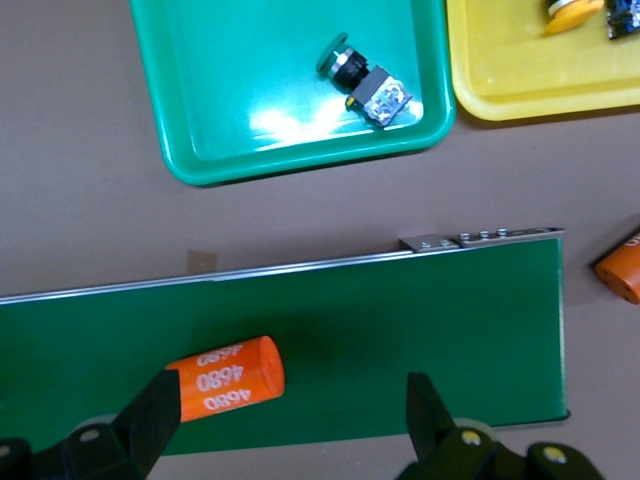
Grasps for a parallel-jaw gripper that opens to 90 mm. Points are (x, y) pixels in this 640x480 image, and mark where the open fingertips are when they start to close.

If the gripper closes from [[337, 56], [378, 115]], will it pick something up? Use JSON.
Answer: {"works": false, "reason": "too_narrow"}

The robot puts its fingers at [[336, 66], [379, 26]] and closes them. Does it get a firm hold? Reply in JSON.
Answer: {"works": false, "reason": "finger_hits_object"}

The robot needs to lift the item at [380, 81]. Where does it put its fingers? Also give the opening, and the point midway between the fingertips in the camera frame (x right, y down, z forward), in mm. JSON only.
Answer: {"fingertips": [[334, 112], [382, 59]], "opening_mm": 61, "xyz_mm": [31, -135, 335]}

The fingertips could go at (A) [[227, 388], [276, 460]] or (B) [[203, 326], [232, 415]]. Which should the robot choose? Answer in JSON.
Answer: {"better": "B", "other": "finger_hits_object"}

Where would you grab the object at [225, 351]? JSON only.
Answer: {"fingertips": [[208, 330], [260, 404]]}

